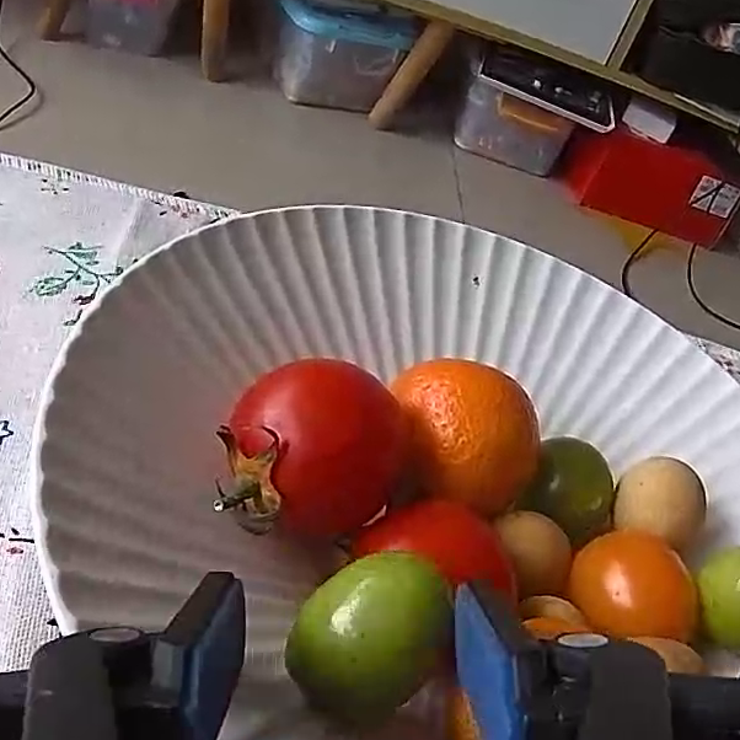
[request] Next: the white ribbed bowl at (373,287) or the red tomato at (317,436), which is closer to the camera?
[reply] red tomato
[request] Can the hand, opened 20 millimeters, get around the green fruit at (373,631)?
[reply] No.
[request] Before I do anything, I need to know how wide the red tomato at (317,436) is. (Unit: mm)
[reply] 39
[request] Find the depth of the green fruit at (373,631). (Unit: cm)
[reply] 15.4
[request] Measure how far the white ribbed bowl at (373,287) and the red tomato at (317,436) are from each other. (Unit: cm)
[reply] 7.7
